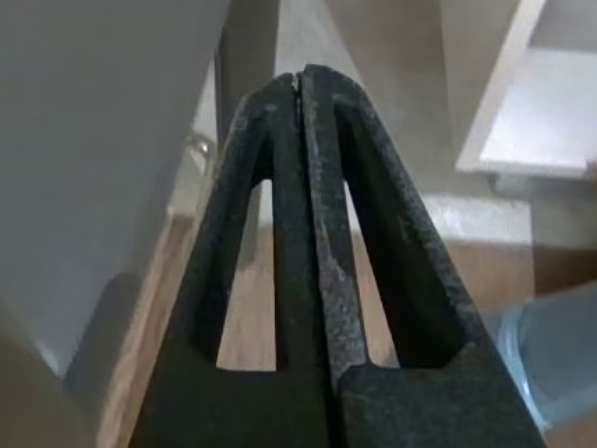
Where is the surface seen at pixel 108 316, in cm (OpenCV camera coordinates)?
(-4.9, 2.3, 23.1)

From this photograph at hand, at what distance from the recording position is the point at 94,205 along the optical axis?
243mm

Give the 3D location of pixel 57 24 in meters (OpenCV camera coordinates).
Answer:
(-0.076, -0.063, 0.276)

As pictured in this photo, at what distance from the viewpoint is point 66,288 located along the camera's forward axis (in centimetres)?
23.0

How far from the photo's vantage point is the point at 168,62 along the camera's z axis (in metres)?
0.274

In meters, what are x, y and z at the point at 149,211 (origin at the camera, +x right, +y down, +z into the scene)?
(-0.041, -0.004, 0.250)

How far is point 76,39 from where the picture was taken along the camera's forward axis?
27.3 cm

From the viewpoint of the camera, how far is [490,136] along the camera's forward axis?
33.50 inches

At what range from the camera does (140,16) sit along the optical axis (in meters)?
0.283

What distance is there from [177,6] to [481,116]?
54.1cm

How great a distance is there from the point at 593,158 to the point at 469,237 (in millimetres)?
153

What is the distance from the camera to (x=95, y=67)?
0.269 metres

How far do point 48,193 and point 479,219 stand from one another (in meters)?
0.755

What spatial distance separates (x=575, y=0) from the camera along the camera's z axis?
999mm

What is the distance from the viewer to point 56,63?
0.879 ft
